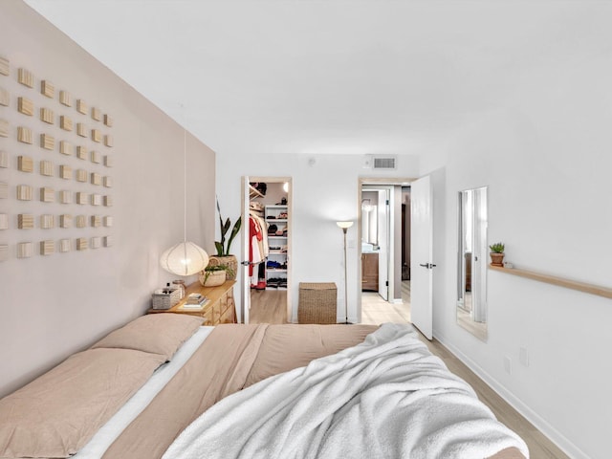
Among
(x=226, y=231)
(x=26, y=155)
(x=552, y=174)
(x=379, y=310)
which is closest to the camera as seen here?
(x=26, y=155)

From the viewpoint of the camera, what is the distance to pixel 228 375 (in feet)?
5.55

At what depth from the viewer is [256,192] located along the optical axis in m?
6.04

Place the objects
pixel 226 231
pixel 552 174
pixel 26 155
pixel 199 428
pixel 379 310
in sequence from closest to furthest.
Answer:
1. pixel 199 428
2. pixel 26 155
3. pixel 552 174
4. pixel 226 231
5. pixel 379 310

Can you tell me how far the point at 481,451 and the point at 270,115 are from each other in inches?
108

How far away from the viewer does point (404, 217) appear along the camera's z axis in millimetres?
7926

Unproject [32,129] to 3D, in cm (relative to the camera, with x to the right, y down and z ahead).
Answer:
(-126, -46, 148)

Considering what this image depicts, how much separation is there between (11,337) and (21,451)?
0.56 m

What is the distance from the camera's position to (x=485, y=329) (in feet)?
9.89

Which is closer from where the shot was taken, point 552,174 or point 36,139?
point 36,139

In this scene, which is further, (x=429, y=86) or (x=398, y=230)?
(x=398, y=230)

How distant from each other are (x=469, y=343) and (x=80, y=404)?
10.8 feet

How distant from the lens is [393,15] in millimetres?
1542

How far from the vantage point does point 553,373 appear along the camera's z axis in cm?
217

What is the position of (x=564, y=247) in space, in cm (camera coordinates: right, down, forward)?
(170, 12, 210)

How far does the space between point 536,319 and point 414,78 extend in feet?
6.37

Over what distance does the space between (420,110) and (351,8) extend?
5.08 ft

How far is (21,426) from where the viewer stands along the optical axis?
107cm

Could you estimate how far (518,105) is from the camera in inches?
99.5

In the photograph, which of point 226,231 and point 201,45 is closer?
point 201,45

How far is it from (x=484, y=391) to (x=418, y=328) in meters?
1.53

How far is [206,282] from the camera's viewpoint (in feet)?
10.8

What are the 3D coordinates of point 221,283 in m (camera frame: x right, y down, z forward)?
(-0.90, 0.58, 3.41)
